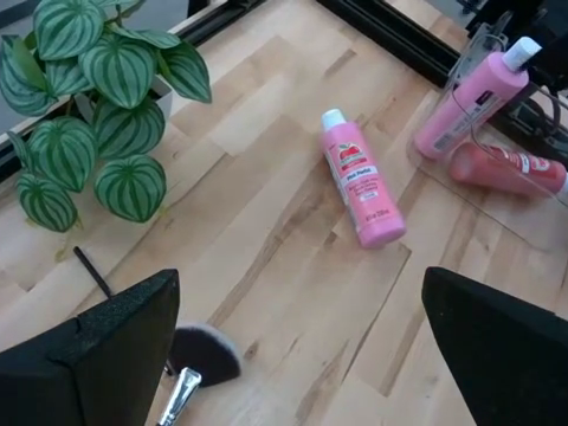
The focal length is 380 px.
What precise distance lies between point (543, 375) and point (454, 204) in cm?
45.6

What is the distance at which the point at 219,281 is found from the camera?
358 millimetres

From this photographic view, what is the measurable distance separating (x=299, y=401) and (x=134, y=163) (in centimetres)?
24.4

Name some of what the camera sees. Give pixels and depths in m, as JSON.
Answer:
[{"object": "pink squeeze bottle", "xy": [363, 194], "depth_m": 0.397}, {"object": "fan-tipped brush", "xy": [195, 362], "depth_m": 0.312}]

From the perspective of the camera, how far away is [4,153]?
342mm

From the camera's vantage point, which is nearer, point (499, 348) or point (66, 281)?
point (499, 348)

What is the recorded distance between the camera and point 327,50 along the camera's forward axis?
550 millimetres

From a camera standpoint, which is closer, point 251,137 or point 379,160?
point 251,137

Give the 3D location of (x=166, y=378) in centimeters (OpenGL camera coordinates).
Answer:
(-9.7, -13.5, -30.8)

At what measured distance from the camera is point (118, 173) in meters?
0.290

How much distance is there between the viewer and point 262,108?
46.7cm

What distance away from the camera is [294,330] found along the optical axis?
14.11 inches

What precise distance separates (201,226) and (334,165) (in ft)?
0.520

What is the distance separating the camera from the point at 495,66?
395mm

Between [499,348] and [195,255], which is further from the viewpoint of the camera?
[195,255]

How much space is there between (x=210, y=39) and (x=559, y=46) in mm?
427

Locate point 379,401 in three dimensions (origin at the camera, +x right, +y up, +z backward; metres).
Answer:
(0.087, -0.173, -0.352)

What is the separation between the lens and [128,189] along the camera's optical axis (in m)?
0.298
